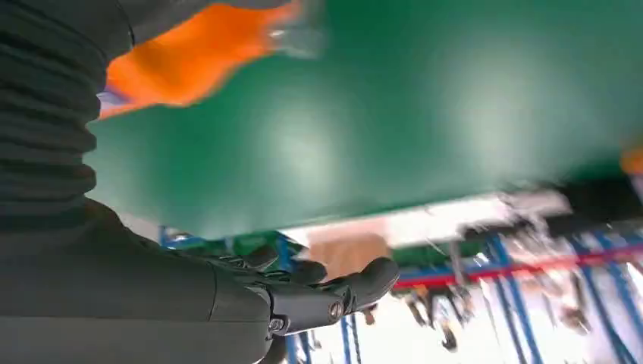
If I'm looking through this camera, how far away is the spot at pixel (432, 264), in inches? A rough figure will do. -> 83 inches
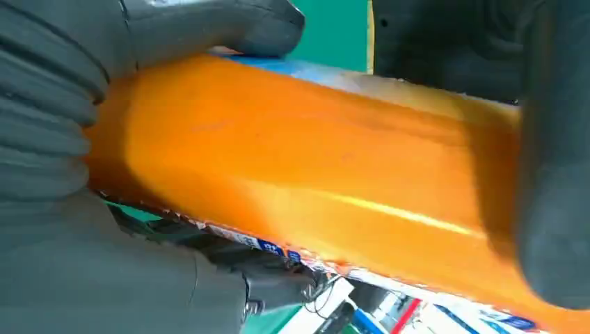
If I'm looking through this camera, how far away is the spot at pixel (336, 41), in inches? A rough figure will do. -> 12 inches
